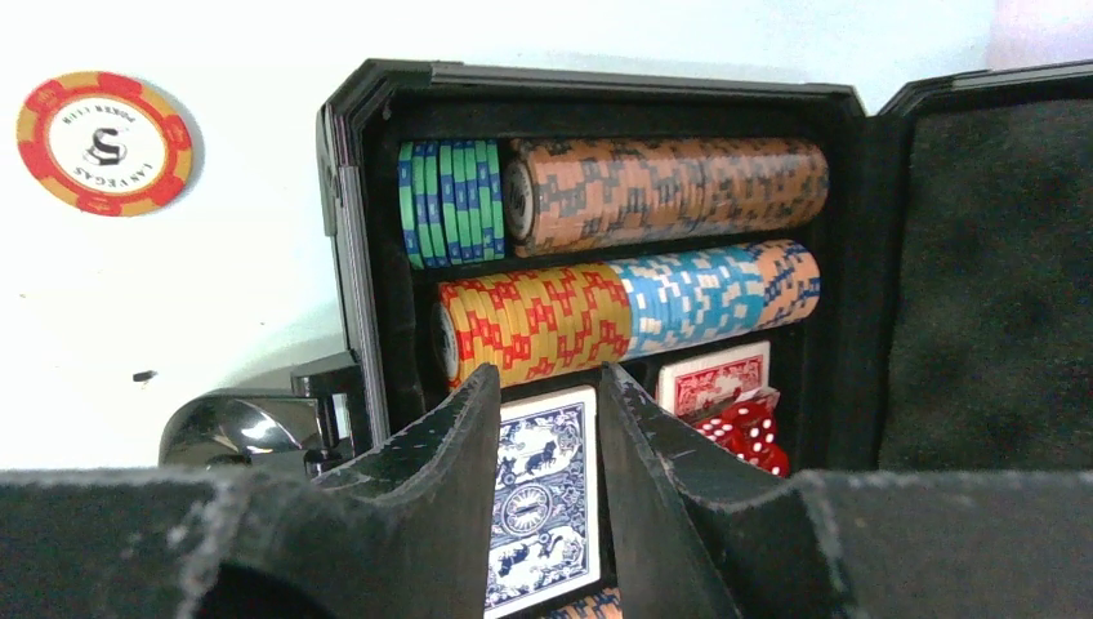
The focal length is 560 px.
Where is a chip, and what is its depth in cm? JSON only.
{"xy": [101, 129], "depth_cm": 15.5}
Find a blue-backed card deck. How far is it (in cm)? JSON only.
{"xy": [544, 544], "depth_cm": 22.6}
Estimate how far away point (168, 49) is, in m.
0.160
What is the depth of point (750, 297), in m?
0.225
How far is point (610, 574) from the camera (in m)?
0.246
